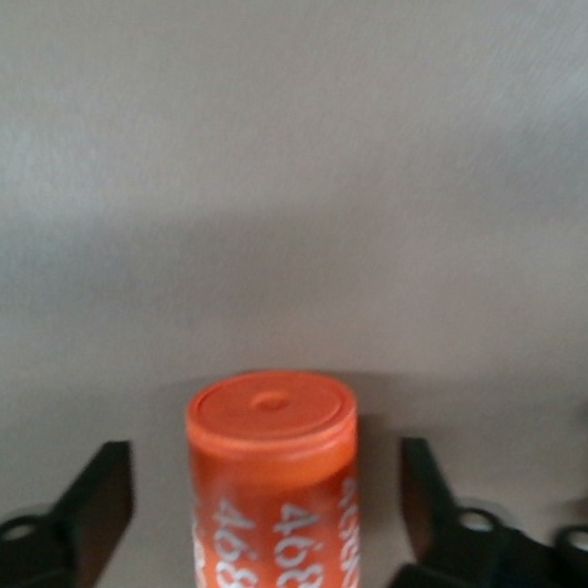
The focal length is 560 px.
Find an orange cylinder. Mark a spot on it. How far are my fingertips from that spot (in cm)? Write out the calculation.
Where the fingertips would meet: pixel (267, 460), depth ≈ 16.4 cm
Orange cylinder: pixel (273, 434), depth ≈ 13.3 cm
Ahead = object depth − fingertip depth = 13.3 − 16.4 = -3.1 cm
Right of the fingertips ≈ 0.4 cm
Down from the fingertips ≈ -1.8 cm
Total distance = √(ahead² + right² + down²) = √((-3.1)² + 0.4² + (-1.8)²) = 3.6 cm
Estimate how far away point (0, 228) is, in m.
0.172
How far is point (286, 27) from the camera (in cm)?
15.6
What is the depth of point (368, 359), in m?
0.169
